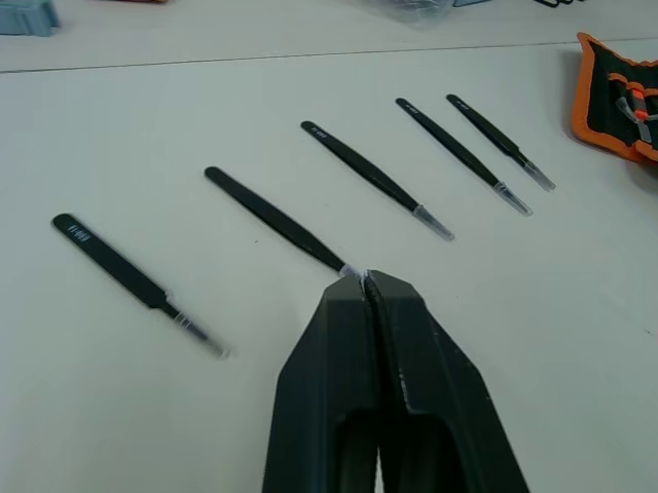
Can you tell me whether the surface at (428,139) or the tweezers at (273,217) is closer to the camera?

That's the tweezers at (273,217).

